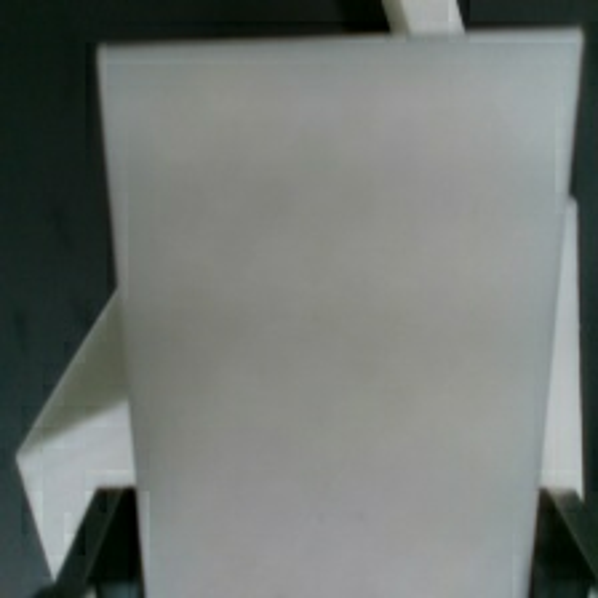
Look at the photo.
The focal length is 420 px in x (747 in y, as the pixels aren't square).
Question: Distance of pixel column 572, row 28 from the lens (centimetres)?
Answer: Around 21 centimetres

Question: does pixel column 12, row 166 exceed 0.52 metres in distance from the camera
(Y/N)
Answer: N

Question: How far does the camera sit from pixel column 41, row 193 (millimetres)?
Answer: Around 211 millimetres

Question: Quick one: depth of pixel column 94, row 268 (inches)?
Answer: Around 9 inches

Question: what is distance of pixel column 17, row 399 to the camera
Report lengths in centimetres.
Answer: Around 23 centimetres

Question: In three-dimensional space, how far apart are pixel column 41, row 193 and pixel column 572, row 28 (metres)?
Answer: Around 0.27 metres

